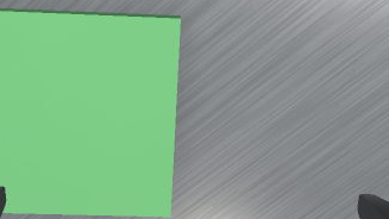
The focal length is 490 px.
lateral and vertical fingertip move to the tile at (64, 107):
Left by 3.9 cm and up by 0.8 cm.
the tile at (64, 107) approach depth from the gripper tips:
3.9 cm.
